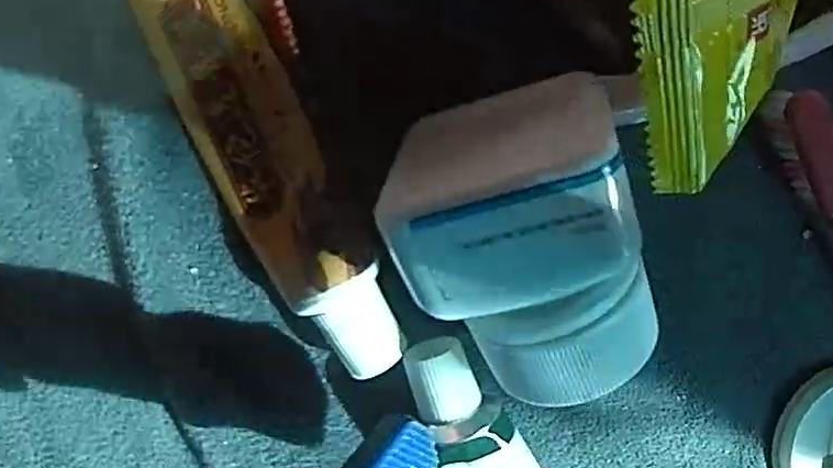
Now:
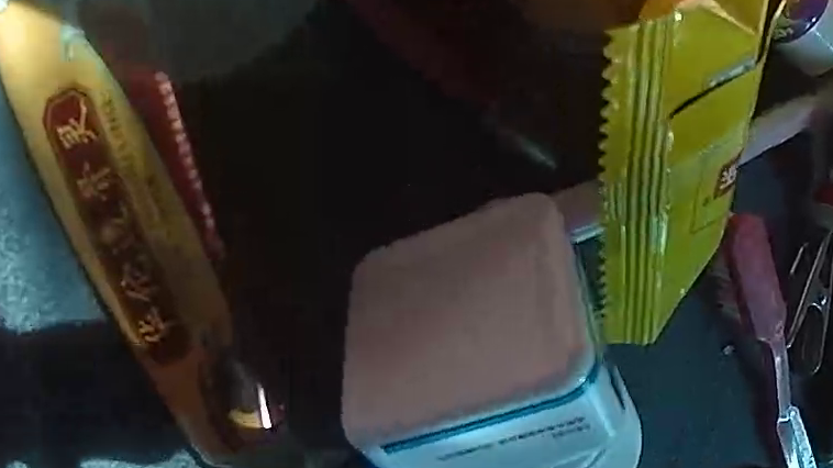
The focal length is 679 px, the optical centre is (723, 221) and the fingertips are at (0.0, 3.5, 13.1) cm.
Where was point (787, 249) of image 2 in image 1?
out of view
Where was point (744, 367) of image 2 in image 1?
[824, 254]
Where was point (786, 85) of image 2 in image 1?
out of view
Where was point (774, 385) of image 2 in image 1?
out of view
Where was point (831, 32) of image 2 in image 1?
out of view
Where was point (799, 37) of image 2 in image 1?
out of view
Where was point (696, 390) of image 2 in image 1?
[781, 284]
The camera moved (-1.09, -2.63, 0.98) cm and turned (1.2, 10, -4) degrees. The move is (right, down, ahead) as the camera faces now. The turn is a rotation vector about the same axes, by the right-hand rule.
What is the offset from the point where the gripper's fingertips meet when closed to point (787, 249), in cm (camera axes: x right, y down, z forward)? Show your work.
Match in image 1: out of view, so can't triangulate
Depth by eye ≈ 19.3 cm
Right of the camera = (x − centre x) × depth / focal length = (787 − 723) × 19.3 / 679 = 1.8 cm
Down from the camera = (y − centre y) × depth / focal length = (249 − 221) × 19.3 / 679 = 0.8 cm
Offset = (right, down, depth) − fingertips = (1.8, 0.8, 19.3) − (0.0, 3.5, 13.1) = (1.8, -2.7, 6.2) cm
Between the fingers? no
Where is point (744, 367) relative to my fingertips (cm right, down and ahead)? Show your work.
Match in image 1: (824, 254)
Lens distortion: small
With the camera's turn undone = (824, 254) rotated by (-1.2, -10, 4) degrees = (702, 271)
Shift in y = 271 − 367 = -96 px
Pixels from centre = 271 − 221 = 50 px
Depth = (focal length × move down − pixels from centre × move ahead) / shift = (679 × (-2.63) − 50 × 0.98) / (-96) = (-1785.77 − 49) / (-96) = -1834.77 / (-96) = 19.1 cm
Right of the camera = (x − centre x) × depth / focal length = (744 − 723) × 19.1 / 679 = 0.6 cm
Down from the camera = (y − centre y) × depth / focal length = (367 − 221) × 19.1 / 679 = 4.1 cm
Offset = (right, down, depth) − fingertips = (0.6, 4.1, 19.1) − (0.0, 3.5, 13.1) = (0.6, 0.6, 6.0) cm
Between the fingers? no
